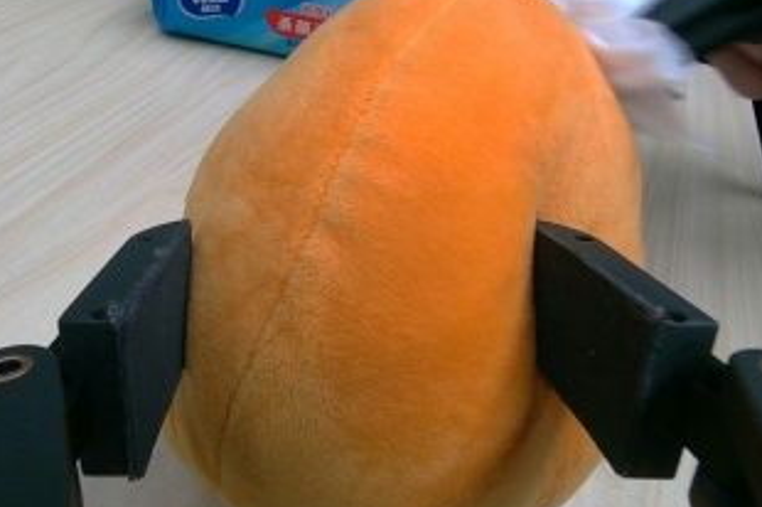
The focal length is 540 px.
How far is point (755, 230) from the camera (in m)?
0.26
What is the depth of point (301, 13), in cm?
28.1
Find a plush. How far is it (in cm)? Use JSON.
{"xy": [431, 131], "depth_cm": 8.1}
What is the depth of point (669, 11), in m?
0.13
